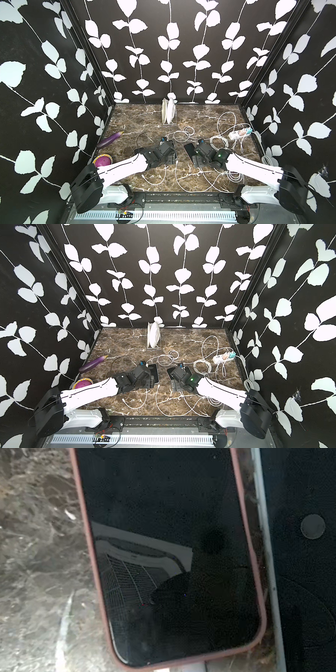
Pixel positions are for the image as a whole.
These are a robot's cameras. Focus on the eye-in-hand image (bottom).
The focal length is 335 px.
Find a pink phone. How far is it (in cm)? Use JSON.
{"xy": [159, 485], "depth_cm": 15.2}
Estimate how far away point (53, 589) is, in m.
0.161
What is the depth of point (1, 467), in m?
0.161
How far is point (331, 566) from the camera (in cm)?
15.1
